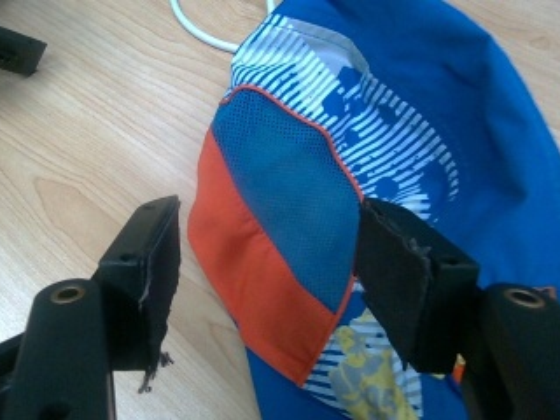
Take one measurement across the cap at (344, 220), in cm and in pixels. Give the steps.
Physical span ≈ 13.6 cm
Edges: (209, 277), (550, 135)
Apparent span = √((550 − 209)² + (277 − 135)²) = 369 px
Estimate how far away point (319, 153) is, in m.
0.178
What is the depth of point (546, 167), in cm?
11.2
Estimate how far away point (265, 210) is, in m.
0.176
